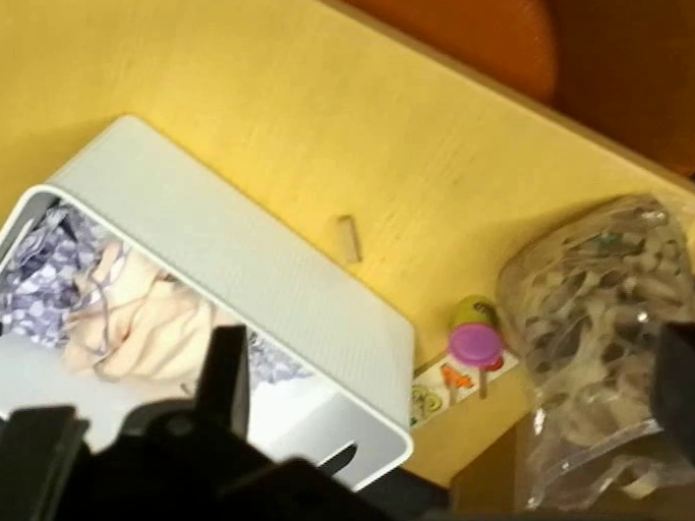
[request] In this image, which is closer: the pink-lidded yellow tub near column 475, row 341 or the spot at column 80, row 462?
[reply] I'd say the spot at column 80, row 462.
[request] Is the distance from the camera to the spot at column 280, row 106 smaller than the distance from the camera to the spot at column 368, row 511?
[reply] No
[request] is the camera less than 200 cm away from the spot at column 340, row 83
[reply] Yes
